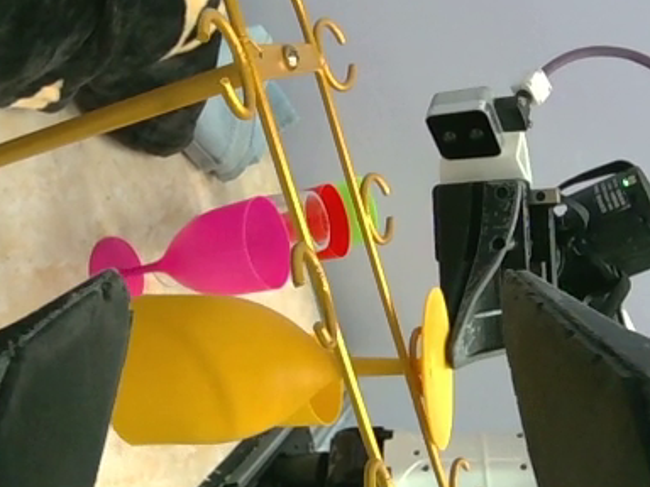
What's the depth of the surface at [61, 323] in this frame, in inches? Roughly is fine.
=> 4
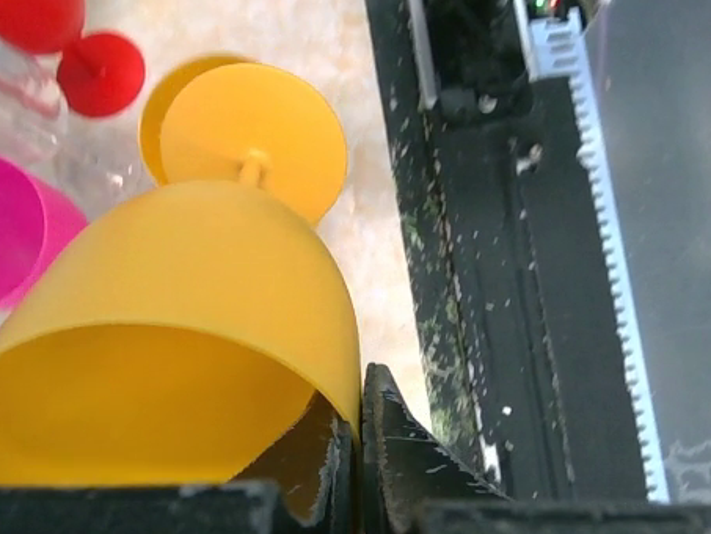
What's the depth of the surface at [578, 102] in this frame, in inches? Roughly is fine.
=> 19
